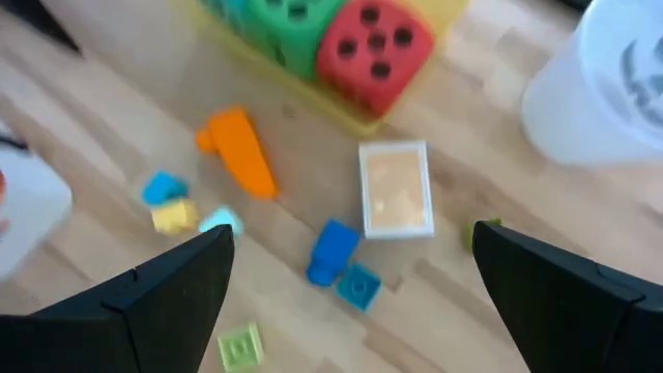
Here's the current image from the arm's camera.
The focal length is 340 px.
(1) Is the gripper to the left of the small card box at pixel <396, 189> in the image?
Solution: yes
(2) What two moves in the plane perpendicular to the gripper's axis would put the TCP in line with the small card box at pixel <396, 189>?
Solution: right: 53 mm and down: 63 mm
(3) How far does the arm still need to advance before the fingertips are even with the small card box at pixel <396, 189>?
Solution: 206 mm
